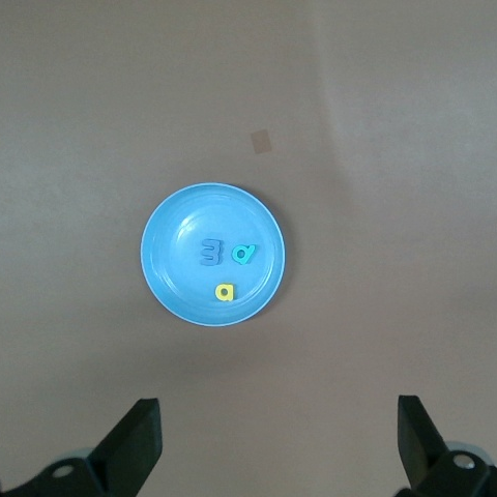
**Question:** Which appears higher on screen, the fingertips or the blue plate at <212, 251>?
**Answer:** the blue plate at <212, 251>

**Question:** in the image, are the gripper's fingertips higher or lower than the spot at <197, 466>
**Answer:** higher

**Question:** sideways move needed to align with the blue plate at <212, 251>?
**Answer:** left by 12.3 centimeters

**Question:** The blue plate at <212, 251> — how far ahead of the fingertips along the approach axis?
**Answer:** approximately 40.6 centimeters

